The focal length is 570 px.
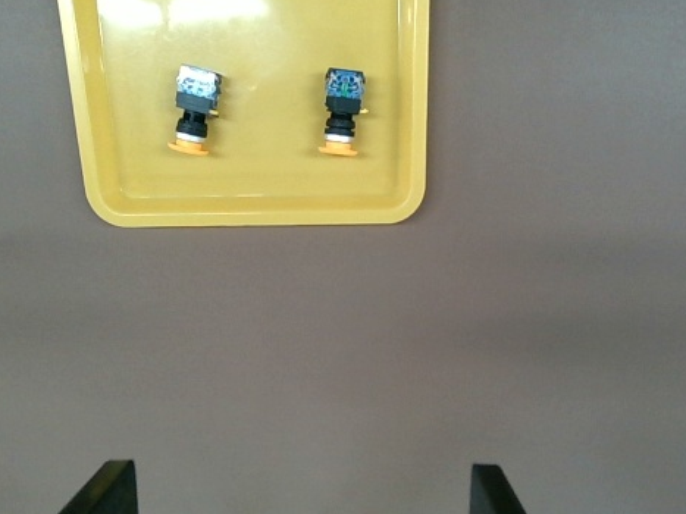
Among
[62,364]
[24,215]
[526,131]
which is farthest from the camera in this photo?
[62,364]

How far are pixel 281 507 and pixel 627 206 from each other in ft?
1.723

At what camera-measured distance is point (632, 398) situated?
2.088 feet

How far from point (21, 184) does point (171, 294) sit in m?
0.190

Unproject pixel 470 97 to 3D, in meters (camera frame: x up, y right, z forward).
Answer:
(0.155, 0.125, 0.556)

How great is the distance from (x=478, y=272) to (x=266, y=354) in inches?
9.79

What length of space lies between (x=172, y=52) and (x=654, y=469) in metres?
0.706

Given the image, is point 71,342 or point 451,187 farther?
point 71,342

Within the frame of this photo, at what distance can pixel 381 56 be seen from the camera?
0.549m

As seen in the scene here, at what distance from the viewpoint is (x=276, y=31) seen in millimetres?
546

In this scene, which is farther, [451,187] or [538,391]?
[538,391]

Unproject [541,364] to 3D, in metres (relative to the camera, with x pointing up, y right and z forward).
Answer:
(-0.121, 0.221, 0.629)

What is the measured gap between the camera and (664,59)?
0.541 m

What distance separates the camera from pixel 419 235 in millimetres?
594

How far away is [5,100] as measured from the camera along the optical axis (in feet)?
1.869

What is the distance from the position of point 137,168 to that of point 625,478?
65.6 centimetres

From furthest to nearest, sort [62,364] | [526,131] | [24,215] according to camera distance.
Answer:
[62,364] > [24,215] > [526,131]

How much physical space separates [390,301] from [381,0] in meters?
0.300

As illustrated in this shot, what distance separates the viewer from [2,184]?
0.592 m

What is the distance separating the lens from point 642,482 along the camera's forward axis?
2.180 feet

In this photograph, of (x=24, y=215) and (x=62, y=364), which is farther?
(x=62, y=364)

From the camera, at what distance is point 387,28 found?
0.543 metres

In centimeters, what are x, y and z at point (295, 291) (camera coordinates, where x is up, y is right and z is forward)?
(-3.7, -5.1, 61.4)
